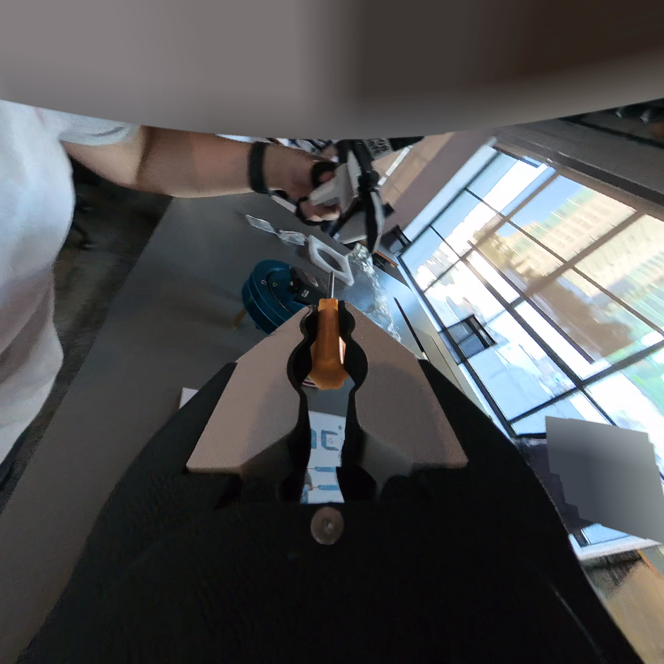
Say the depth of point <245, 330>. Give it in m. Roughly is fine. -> 0.35 m or so.
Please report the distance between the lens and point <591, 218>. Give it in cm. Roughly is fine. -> The camera is 327 cm from point <591, 218>.
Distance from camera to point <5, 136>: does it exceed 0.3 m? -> No.
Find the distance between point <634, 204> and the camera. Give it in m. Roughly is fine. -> About 2.95 m.
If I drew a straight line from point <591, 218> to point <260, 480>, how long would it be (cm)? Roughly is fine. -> ~464 cm
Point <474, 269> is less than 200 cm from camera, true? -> No.
